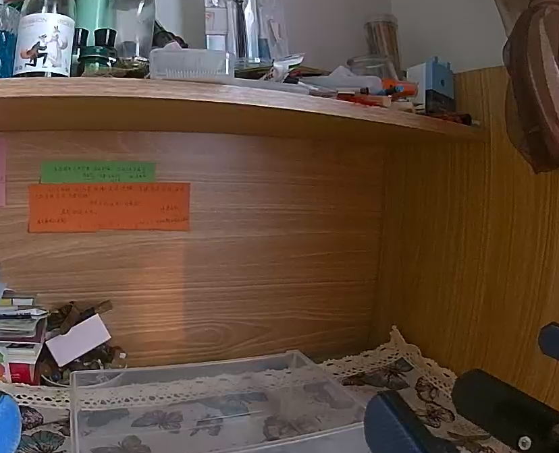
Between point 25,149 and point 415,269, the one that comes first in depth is point 25,149.
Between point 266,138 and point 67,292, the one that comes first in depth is point 67,292.
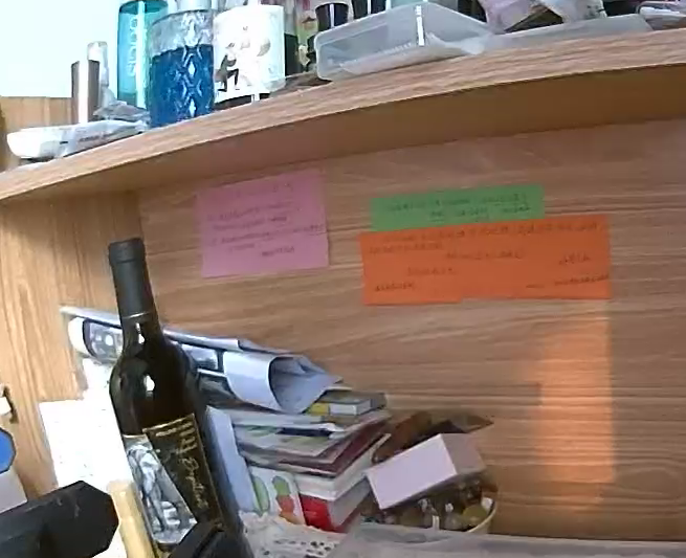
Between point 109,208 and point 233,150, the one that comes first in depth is point 233,150.
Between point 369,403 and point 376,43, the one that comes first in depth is point 376,43.
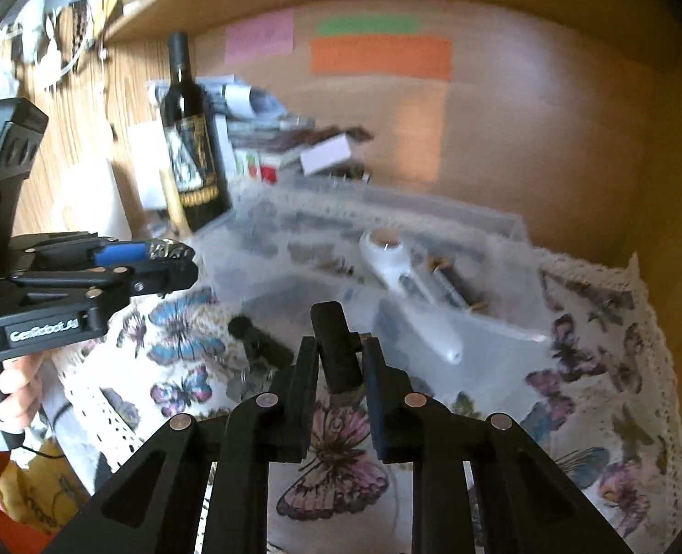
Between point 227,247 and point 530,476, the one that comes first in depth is point 530,476.
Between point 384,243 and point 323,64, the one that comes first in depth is point 384,243.
